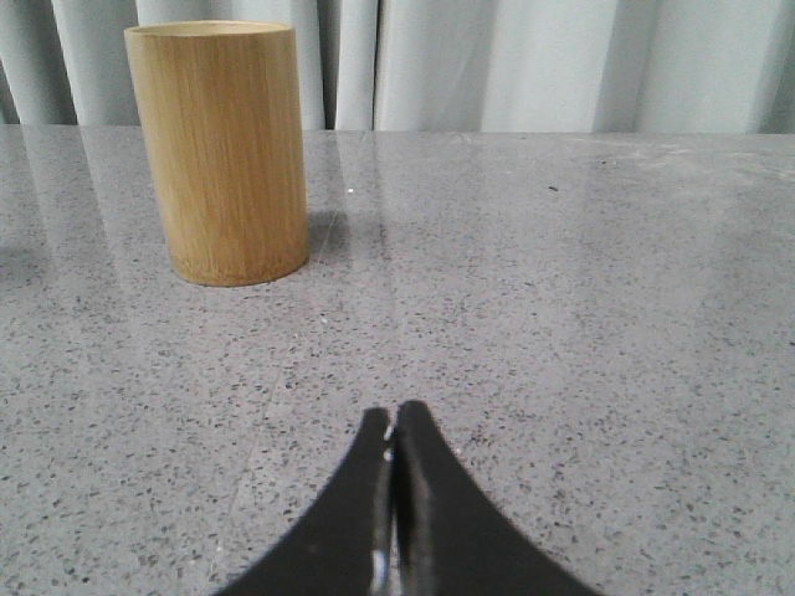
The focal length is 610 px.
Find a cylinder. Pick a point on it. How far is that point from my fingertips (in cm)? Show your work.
Where the fingertips would meet: pixel (409, 451), depth: about 11.7 cm
Cylinder: pixel (220, 152), depth: about 29.9 cm
Ahead = object depth - fingertip depth = 29.9 - 11.7 = 18.2 cm
Right of the fingertips: about -8.7 cm
Down from the fingertips: about -9.6 cm
Total distance = sqrt(ahead^2 + right^2 + down^2) = sqrt(18.2^2 + (-8.7)^2 + (-9.6)^2) = 22.3 cm
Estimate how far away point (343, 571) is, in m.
0.064
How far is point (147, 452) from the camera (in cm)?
22.3
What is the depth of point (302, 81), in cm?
64.5
